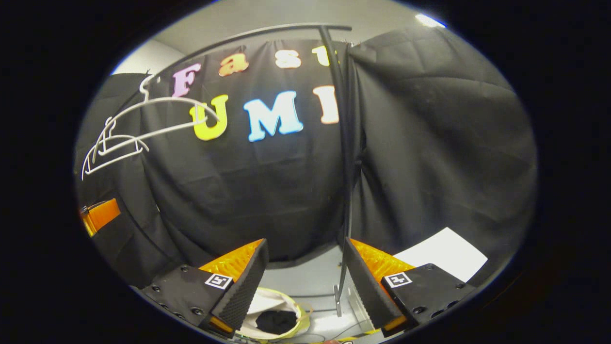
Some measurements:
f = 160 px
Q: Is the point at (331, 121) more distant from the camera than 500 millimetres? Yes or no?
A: Yes
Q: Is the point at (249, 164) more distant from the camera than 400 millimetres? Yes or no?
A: Yes
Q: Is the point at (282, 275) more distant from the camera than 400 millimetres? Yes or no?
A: Yes
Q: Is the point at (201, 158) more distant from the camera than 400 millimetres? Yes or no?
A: Yes
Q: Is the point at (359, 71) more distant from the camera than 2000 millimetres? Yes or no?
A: No
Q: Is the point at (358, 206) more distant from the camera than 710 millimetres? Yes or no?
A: Yes
